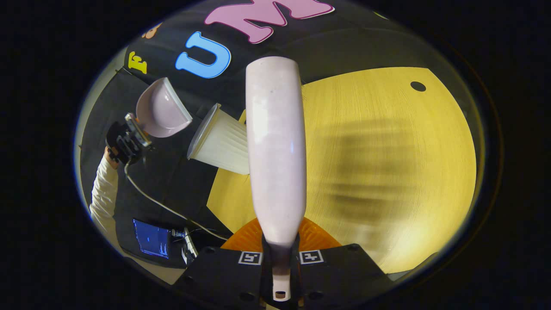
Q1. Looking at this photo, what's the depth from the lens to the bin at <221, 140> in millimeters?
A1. Roughly 391 millimeters from the viewpoint.

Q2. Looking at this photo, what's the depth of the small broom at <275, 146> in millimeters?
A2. Roughly 82 millimeters from the viewpoint.

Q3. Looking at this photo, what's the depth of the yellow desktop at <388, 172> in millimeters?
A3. Roughly 200 millimeters from the viewpoint.

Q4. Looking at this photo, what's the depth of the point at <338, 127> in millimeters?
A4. Roughly 328 millimeters from the viewpoint.

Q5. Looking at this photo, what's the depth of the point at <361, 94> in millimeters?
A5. Roughly 300 millimeters from the viewpoint.

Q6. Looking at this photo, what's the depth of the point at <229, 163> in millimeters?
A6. Roughly 458 millimeters from the viewpoint.

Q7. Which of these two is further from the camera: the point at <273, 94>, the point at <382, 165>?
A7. The point at <382, 165> is further away.

